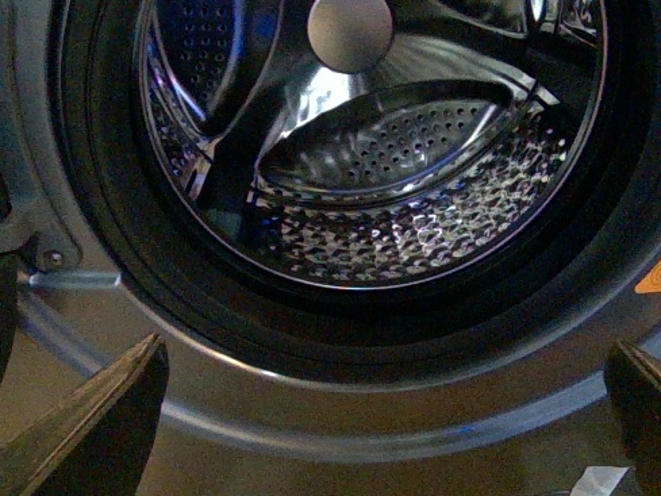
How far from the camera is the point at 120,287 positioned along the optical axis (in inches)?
13.51

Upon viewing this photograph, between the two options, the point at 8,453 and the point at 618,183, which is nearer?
the point at 8,453

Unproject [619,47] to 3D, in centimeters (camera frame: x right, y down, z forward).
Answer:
(17.4, -12.0, 32.3)

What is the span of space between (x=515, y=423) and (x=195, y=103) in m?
0.56

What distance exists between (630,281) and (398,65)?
46.9 centimetres

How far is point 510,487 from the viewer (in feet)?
1.56

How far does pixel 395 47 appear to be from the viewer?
28.45 inches

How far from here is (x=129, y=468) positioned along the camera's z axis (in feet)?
0.28

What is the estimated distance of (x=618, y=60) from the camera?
0.33m

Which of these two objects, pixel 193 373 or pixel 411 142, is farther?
pixel 411 142

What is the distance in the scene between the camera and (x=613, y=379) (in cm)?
9.6

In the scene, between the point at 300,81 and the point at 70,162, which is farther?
the point at 300,81

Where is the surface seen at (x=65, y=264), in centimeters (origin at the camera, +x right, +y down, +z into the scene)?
(-16.4, 1.0, 33.3)

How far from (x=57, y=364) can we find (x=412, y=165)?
0.50 metres

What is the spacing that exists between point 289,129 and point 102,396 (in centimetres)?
69.7

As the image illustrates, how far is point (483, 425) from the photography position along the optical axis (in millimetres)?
428

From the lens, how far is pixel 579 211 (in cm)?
38.1

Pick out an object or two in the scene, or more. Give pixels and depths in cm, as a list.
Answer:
- drum (400, 192): 63.6 cm
